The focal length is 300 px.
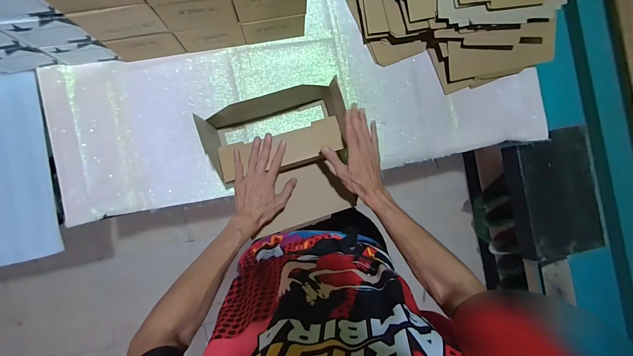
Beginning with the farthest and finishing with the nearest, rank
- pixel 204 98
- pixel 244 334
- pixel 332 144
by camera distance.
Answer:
pixel 204 98 > pixel 332 144 > pixel 244 334

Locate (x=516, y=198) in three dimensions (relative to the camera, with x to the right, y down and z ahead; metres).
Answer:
(0.647, 0.065, 0.959)

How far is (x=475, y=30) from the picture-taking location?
0.684 meters

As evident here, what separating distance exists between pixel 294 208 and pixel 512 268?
3.511ft

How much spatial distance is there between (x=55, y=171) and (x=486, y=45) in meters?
1.055

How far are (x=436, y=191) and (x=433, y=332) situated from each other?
1.387 meters

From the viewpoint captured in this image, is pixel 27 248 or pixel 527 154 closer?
pixel 27 248

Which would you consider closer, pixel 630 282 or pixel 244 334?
pixel 244 334

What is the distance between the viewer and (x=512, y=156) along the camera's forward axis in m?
0.934

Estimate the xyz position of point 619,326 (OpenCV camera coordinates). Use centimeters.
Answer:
(97.6, 47.9, 95.5)

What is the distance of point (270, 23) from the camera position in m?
0.656

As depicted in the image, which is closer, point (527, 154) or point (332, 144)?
point (332, 144)

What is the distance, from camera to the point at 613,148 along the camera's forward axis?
3.158 feet

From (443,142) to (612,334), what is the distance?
88.3cm

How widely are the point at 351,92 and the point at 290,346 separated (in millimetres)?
615

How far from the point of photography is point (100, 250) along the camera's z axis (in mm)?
1459

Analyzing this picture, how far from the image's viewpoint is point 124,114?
0.695 m

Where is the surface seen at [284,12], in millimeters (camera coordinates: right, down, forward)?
(-68, -348, 625)

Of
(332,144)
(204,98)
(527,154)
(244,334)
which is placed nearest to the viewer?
(244,334)

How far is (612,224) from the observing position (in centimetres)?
96.5

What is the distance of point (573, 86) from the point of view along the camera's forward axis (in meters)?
0.983

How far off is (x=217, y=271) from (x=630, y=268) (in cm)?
129.8

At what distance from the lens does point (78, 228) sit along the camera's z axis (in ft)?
4.610
